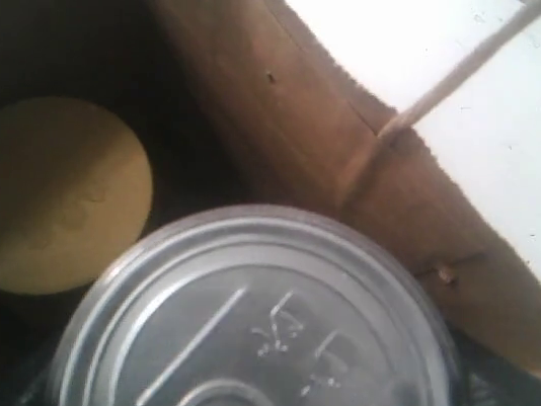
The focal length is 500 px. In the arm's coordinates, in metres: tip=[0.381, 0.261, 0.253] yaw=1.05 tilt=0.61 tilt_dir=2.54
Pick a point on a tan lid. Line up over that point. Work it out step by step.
Tan lid: pixel (47, 192)
Going straight down, the gripper lands at: (216, 352)
Offset right in the image ≈ -0.078 m
Offset up in the image ≈ 0.066 m
Image right, in the arm's axes = (cos(yaw), sin(yaw)) = (cos(1.05), sin(1.05)) = (0.498, 0.867)
Image up, in the arm's axes = (-sin(yaw), cos(yaw)) = (-0.867, 0.498)
Move = offset right * image right + offset up * image up = -0.078 * (0.498, 0.867) + 0.066 * (-0.867, 0.498) = (-0.096, -0.035) m
New position = tip + move = (0.381, 0.261) + (-0.096, -0.035) = (0.285, 0.226) m
Distance to move = sqrt((-0.096)^2 + (-0.035)^2) = 0.102 m
Lined up before the move (within 0.02 m)? 0.102 >= 0.02, so no
